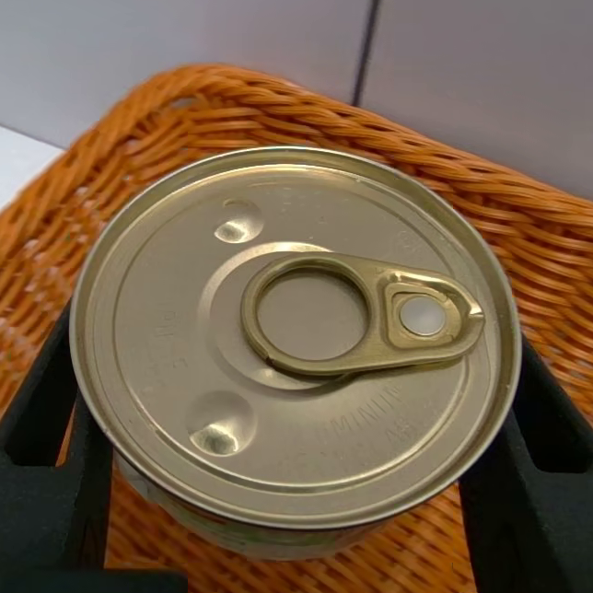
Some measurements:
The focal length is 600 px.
Operator: Which side border of the image, left or right, has more space between it and the gold pull-tab lid?
a: right
b: left
Robot: b
Operator: Is it false that the gold pull-tab lid sits left of the photo's centre?
a: no
b: yes
Robot: b
